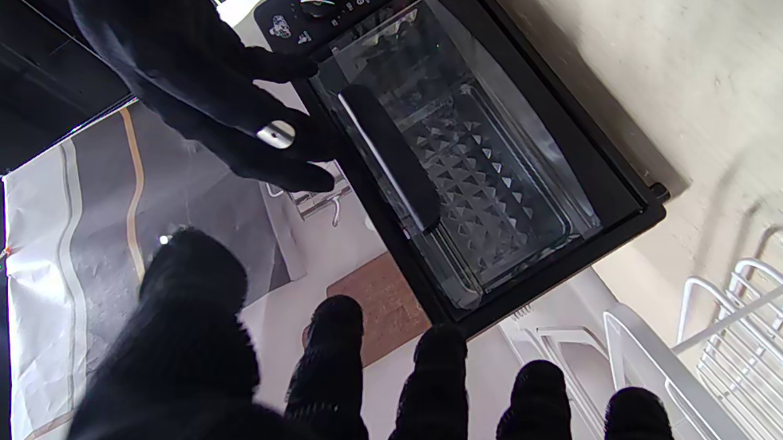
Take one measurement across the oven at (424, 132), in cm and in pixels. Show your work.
Real size ~ 17.4 cm
Opposite edges: (348, 180), (542, 60)
Size in pixels = sqrt((542 - 348)**2 + (180 - 60)**2) = 228 px
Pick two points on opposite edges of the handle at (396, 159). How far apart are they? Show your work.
Real size ~ 12.4 cm
Opposite edges: (351, 84), (436, 223)
Size in pixels = sqrt((436 - 351)**2 + (223 - 84)**2) = 163 px
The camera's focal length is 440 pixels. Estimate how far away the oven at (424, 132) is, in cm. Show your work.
Distance = focal length * real size / size in pixels = 440 * 17.4 / 228 = 33.6 cm
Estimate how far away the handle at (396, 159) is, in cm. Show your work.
Distance = focal length * real size / size in pixels = 440 * 12.4 / 163 = 33.5 cm
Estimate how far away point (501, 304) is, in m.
0.295
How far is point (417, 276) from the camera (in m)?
0.308
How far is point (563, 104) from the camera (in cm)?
32.5
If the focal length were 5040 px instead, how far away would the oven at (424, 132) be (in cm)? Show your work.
Distance = focal length * real size / size in pixels = 5040 * 17.4 / 228 = 384.6 cm
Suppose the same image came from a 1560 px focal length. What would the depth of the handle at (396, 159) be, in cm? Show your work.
Distance = focal length * real size / size in pixels = 1560 * 12.4 / 163 = 118.7 cm
